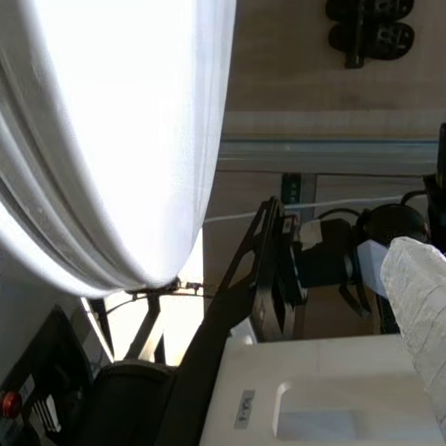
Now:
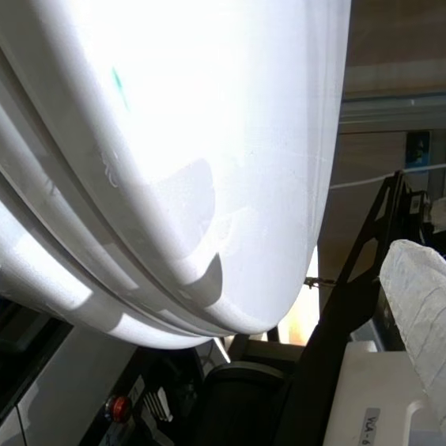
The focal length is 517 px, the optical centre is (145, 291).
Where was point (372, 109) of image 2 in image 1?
[255, 150]
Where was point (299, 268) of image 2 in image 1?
[186, 240]
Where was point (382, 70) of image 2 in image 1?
[262, 117]
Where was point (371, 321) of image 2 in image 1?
[247, 319]
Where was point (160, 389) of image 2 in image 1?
[49, 397]
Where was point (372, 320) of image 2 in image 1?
[248, 318]
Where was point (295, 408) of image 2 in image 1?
[180, 395]
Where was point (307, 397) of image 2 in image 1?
[191, 384]
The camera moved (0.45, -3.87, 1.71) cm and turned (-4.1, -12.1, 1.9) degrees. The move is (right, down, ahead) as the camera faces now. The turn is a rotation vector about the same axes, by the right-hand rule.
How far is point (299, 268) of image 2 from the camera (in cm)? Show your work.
Match in image 1: (186, 240)
Lens distortion: small
With the camera's turn undone = (186, 240) rotated by (4.1, 12.1, -1.9) degrees = (298, 196)
Shift in y = 196 − 268 = -72 px
Pixels from centre = 196 − 291 = -95 px
Depth = (focal length × move down − pixels from centre × move ahead) / shift = (517 × (-3.87) − (-95) × 1.71) / (-72) = (-2000.79 − (-162.45)) / (-72) = -1838.34 / (-72) = 25.5 cm
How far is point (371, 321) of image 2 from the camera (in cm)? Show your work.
Match in image 1: (247, 319)
Lens distortion: small
With the camera's turn undone = (247, 319) rotated by (4.1, 12.1, -1.9) degrees = (367, 277)
Shift in y = 277 − 321 = -44 px
Pixels from centre = 277 − 291 = -14 px
Depth = (focal length × move down − pixels from centre × move ahead) / shift = (517 × (-3.87) − (-14) × 1.71) / (-44) = (-2000.79 − (-23.94)) / (-44) = -1976.85 / (-44) = 44.9 cm
